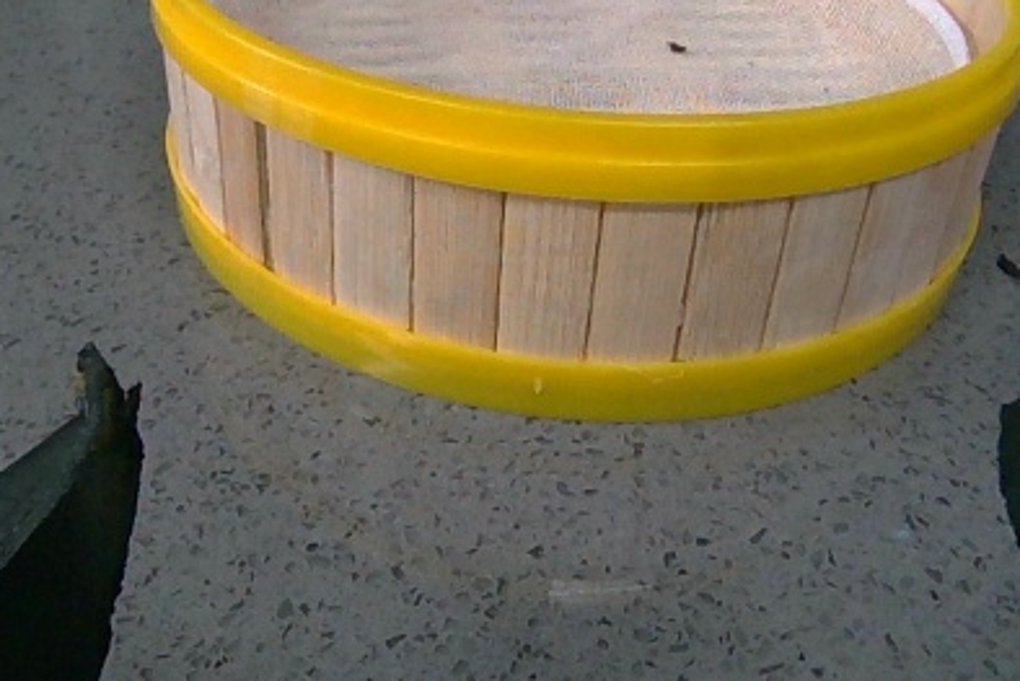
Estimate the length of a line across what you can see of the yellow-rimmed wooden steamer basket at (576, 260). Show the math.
Physical span ~ 17.6 cm
Edge pixels: (170, 98), (986, 156)
Span in pixels = sqrt((986 - 170)**2 + (156 - 98)**2) = 818 px
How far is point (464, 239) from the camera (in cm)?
19.2
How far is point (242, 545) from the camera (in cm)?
17.9
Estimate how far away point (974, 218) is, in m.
0.24
